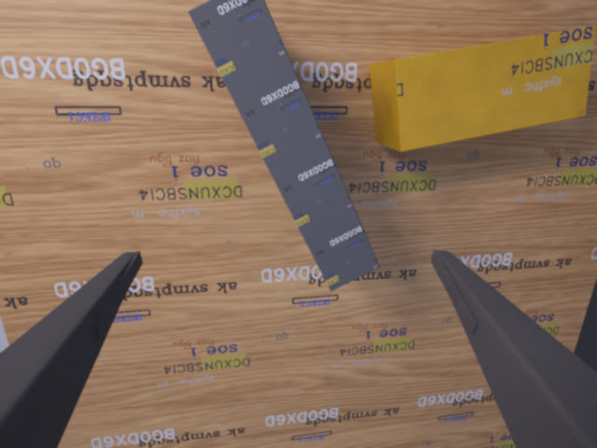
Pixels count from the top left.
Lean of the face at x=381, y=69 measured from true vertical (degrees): 0 degrees
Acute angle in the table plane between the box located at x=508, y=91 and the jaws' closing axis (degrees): 9 degrees
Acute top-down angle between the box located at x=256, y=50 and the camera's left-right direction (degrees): 65 degrees
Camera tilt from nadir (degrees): 22 degrees
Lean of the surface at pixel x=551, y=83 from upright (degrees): 90 degrees
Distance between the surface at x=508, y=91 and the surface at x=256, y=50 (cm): 24.0 centimeters
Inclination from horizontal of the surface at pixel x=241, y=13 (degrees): 0 degrees
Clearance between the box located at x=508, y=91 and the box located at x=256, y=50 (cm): 6.9 centimeters
